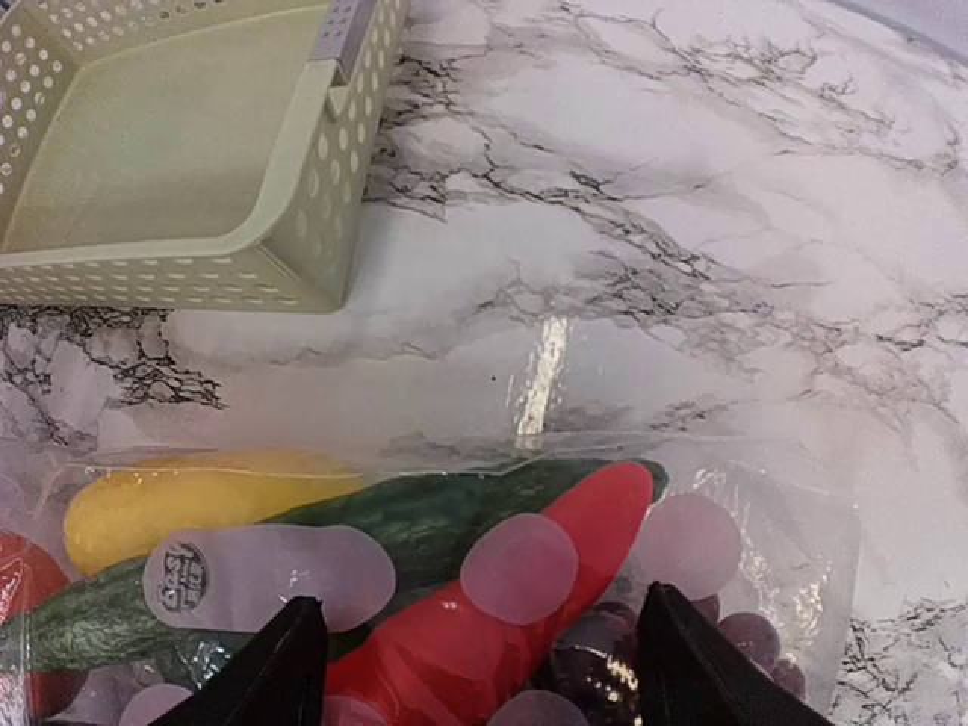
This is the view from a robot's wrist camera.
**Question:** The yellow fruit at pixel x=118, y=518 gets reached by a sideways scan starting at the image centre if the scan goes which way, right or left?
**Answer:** left

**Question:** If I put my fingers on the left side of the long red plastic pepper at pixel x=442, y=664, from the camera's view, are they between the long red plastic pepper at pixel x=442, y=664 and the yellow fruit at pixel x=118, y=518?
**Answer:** yes

